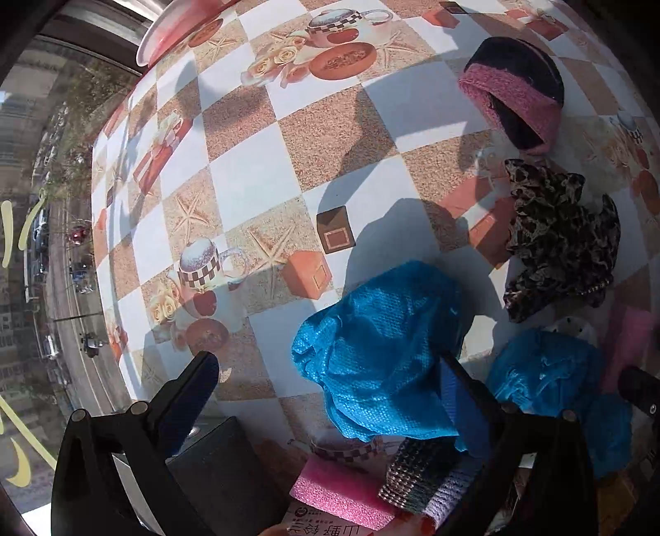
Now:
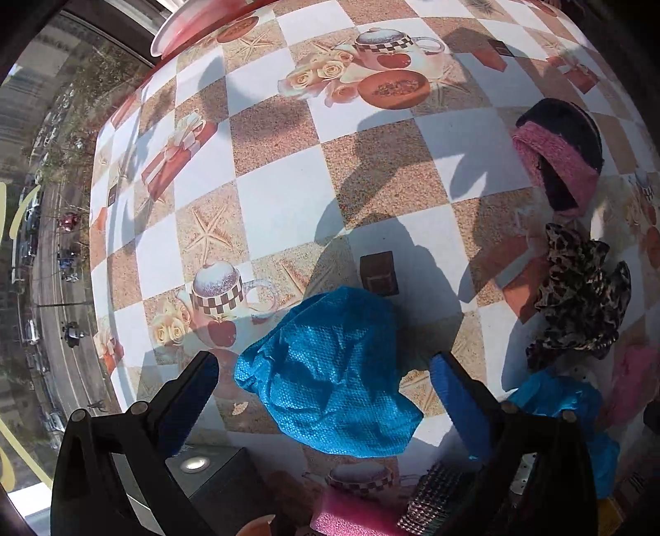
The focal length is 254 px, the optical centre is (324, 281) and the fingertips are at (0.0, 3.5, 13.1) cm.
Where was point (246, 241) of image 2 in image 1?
[220, 216]
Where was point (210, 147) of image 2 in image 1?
[188, 141]
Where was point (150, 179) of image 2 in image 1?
[140, 177]
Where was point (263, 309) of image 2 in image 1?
[236, 275]
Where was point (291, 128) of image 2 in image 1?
[253, 112]
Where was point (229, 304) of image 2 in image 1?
[209, 275]
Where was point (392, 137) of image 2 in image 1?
[340, 104]
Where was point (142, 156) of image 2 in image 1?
[133, 158]
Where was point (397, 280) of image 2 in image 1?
[353, 233]
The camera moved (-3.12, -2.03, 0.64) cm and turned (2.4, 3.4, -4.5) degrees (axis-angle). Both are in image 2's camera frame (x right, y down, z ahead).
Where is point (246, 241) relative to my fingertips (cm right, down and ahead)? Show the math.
Same point in image 1: (220, 216)
Lens distortion: too large to triangulate
Depth by eye ≈ 16.3 cm
Right of the camera ≈ -5.2 cm
Down from the camera ≈ -2.7 cm
Offset = (right, down, depth) - fingertips = (-5.2, -2.7, 16.3) - (0.0, 3.5, 13.1) = (-5.2, -6.2, 3.2) cm
If I closed now, would that point be between the fingertips? no
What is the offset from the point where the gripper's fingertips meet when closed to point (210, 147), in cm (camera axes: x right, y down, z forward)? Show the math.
Same point in image 1: (188, 141)
Lens distortion: too large to triangulate
Depth by eye ≈ 17.2 cm
Right of the camera ≈ -9.2 cm
Down from the camera ≈ -10.9 cm
Offset = (right, down, depth) - fingertips = (-9.2, -10.9, 17.2) - (0.0, 3.5, 13.1) = (-9.2, -14.4, 4.1) cm
If I closed now, would that point be between the fingertips? no
